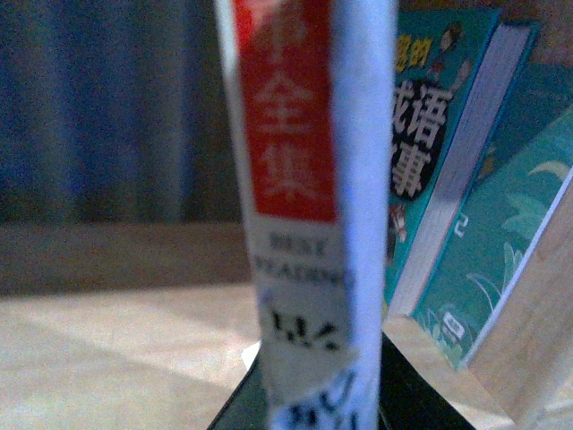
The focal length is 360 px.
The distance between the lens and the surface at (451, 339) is 28.0 centimeters.
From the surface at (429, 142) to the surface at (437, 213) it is 5.3 centimeters.
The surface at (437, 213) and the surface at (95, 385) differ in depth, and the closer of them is the surface at (95, 385).
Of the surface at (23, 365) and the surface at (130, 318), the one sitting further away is the surface at (130, 318).
